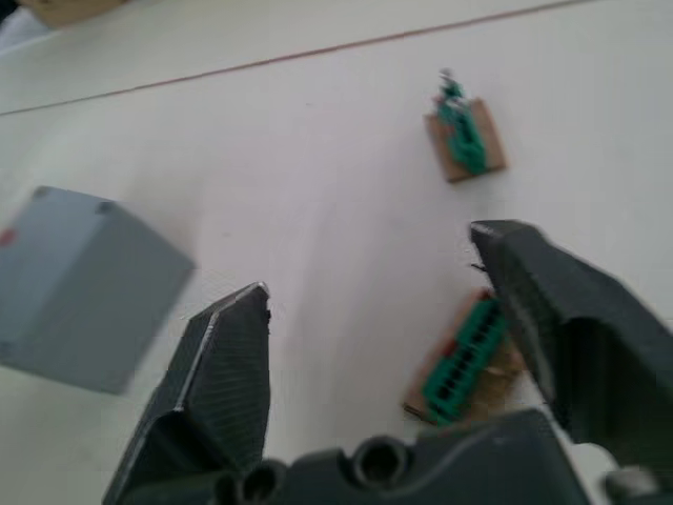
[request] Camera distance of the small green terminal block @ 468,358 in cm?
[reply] 13.0 cm
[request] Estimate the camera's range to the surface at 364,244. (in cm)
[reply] 17.3 cm
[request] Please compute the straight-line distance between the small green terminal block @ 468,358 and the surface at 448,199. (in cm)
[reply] 7.3 cm
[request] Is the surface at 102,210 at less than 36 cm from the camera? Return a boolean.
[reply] True
